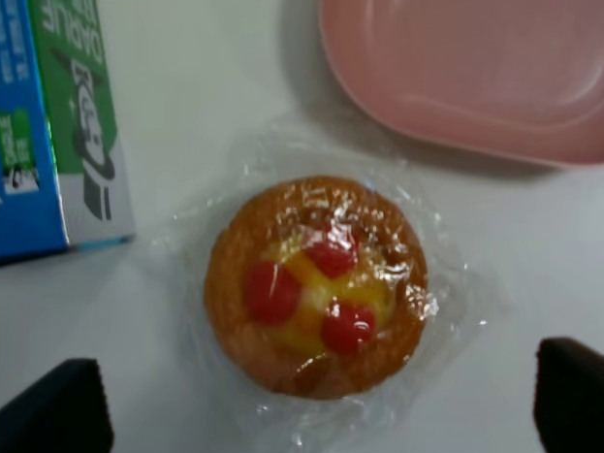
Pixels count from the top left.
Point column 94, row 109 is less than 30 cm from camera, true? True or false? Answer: true
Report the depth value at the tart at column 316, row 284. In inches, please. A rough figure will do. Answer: 7
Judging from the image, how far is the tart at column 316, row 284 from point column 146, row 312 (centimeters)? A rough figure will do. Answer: 7
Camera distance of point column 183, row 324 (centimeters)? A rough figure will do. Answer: 21
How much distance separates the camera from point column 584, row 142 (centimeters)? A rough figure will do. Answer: 21
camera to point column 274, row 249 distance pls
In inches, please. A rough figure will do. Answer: 7
